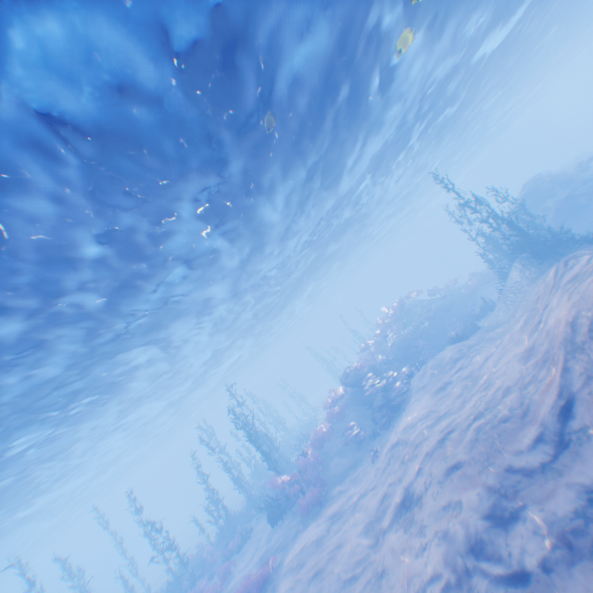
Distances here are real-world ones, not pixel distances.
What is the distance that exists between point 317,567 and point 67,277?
12.9 metres

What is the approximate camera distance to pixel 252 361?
54.2m

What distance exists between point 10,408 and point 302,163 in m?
17.0

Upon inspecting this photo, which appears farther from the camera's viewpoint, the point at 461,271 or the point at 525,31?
the point at 461,271

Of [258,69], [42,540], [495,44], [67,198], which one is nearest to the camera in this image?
[67,198]

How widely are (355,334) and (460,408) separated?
30064 millimetres

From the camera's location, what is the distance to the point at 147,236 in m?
10.7

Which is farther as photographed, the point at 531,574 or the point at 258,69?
the point at 258,69

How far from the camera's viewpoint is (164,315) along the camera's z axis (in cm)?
1628

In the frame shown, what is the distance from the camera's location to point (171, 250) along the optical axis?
40.3 ft

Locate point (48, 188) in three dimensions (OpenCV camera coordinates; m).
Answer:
(-5.95, -2.59, 7.11)

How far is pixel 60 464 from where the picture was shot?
23.6 meters

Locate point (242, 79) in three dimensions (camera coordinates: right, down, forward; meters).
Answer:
(-1.55, -6.19, 8.45)

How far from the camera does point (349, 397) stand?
2119 cm

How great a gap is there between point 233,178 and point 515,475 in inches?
474

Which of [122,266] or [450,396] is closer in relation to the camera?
[122,266]

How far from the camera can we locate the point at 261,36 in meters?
7.88

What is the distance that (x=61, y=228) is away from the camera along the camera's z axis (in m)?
8.13

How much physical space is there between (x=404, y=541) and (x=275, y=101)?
533 inches

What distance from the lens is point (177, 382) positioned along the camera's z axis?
28.9 meters

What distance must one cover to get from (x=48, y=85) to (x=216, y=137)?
14.6ft

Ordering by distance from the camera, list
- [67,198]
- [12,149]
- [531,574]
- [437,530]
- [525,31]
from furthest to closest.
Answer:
[525,31], [67,198], [437,530], [12,149], [531,574]

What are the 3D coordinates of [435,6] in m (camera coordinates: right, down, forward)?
(5.58, -11.67, 11.95)
